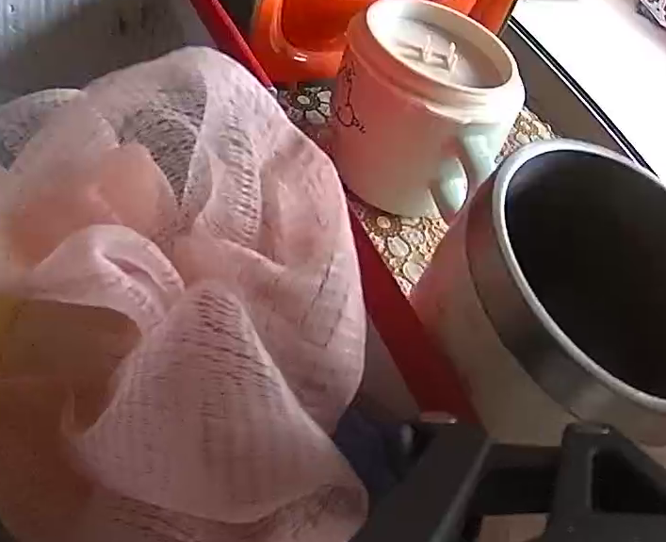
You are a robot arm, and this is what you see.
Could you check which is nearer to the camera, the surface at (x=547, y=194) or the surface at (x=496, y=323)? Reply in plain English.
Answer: The closer one is the surface at (x=496, y=323).
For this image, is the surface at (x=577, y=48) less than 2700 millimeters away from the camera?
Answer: yes
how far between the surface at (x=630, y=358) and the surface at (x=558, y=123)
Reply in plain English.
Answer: They're about 1145 millimeters apart.
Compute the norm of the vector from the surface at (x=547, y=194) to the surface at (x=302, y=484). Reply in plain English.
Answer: Estimated: 109 millimeters.
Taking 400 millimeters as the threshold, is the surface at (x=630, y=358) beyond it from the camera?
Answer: no
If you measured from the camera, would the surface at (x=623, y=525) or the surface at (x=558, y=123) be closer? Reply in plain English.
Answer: The surface at (x=623, y=525), by the look of it.
